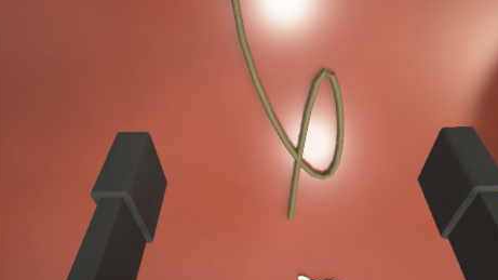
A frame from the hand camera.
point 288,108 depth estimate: 19.9 cm
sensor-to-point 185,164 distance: 22.3 cm
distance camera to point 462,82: 18.1 cm
